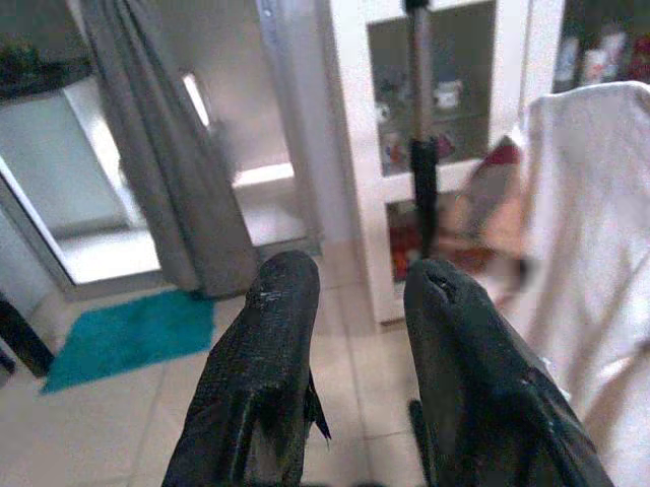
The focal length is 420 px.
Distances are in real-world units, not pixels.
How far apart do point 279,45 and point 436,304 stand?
1.193 metres

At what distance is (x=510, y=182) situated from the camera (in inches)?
13.57

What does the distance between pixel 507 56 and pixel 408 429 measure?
2.711 feet

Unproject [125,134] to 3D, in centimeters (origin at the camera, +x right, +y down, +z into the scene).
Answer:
(-53.5, -28.8, 109.1)

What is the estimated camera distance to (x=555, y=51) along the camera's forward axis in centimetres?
84.1

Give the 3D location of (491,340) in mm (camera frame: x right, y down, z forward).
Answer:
(25, 15, 64)

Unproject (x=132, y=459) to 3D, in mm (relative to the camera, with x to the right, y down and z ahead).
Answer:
(-450, 495, 950)

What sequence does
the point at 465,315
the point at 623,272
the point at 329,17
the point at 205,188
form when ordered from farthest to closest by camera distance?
the point at 205,188 → the point at 329,17 → the point at 623,272 → the point at 465,315

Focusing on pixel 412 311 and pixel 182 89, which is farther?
pixel 182 89

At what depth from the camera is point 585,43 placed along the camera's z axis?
0.877 metres

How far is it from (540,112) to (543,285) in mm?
143

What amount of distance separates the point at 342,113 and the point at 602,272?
695mm

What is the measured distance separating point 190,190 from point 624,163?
1.049 meters

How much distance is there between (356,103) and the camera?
33.80 inches

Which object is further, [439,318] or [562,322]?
[562,322]

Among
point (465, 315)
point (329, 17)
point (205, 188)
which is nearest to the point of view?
point (465, 315)

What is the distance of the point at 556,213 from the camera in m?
0.337

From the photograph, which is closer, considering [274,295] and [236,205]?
[274,295]

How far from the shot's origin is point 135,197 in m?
1.172

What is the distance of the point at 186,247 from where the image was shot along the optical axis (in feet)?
4.077

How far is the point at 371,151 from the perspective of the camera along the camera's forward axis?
909mm

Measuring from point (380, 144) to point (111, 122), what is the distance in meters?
0.711

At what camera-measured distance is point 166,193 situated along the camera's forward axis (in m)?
1.166
